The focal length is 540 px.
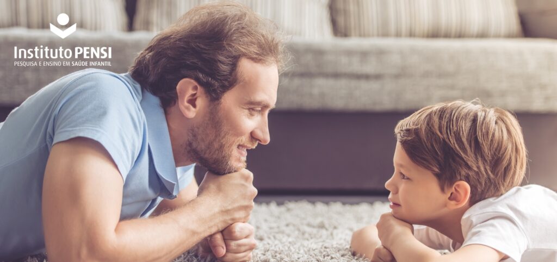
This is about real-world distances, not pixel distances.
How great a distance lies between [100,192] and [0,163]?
241 millimetres

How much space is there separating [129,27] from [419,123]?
58.0 inches

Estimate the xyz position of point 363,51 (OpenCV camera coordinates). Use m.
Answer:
(0.27, -0.25, 1.71)

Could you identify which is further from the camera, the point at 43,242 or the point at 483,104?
the point at 483,104

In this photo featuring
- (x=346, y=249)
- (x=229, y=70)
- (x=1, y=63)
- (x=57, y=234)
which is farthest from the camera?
(x=1, y=63)

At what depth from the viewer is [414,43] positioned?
68.5 inches

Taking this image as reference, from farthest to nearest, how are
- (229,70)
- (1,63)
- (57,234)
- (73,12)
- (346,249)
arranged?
1. (73,12)
2. (1,63)
3. (346,249)
4. (229,70)
5. (57,234)

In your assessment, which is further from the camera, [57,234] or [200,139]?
[200,139]

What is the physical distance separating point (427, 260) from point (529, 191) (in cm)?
28

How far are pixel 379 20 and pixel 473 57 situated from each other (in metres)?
0.52

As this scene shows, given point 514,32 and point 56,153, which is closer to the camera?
point 56,153

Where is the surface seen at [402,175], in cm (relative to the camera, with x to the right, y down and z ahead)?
(24, 9, 106)

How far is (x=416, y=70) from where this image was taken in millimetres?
1716

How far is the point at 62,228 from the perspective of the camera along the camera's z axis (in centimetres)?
77

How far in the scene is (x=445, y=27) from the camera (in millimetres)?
2186

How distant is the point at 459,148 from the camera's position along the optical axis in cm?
101

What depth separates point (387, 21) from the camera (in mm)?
2160

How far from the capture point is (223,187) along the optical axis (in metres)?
1.02

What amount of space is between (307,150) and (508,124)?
0.79 meters

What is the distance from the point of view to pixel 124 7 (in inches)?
84.8

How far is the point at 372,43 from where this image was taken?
1.73 meters

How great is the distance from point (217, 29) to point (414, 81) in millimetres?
862

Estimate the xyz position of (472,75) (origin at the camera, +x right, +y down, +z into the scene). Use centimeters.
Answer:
(63, -18, 174)
